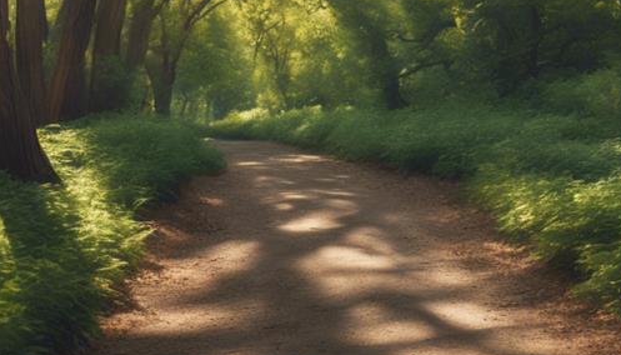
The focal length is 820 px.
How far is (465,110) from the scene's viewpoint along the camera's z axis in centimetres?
2366

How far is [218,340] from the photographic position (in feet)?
20.8

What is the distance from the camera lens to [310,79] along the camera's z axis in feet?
151

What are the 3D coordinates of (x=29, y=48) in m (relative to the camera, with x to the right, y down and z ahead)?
(-5.33, -2.45, 15.35)

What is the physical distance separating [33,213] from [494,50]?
21.0m

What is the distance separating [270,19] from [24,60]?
38.0 meters

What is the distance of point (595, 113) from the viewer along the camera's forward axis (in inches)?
833

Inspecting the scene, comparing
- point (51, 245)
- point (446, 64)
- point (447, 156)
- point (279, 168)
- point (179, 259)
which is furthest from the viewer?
point (446, 64)

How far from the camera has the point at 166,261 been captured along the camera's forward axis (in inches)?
357

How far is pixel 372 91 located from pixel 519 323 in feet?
83.6

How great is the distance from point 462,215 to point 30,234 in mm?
6660

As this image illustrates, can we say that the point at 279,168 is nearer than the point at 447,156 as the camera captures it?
No

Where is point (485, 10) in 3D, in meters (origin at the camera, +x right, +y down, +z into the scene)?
(5.41, -5.18, 25.43)

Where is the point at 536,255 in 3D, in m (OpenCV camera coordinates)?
(2.34, 0.80, 8.62)

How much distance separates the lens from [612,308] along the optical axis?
663cm

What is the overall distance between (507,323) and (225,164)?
43.0 feet

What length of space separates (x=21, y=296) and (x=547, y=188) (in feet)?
22.8

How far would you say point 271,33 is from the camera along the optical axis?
178ft

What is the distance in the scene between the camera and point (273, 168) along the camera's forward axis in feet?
64.3

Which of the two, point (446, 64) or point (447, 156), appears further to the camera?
point (446, 64)

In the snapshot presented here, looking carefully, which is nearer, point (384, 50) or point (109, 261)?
point (109, 261)

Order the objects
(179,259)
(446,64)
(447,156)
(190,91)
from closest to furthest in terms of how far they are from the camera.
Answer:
(179,259) → (447,156) → (446,64) → (190,91)

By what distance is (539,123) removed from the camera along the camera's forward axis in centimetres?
1801
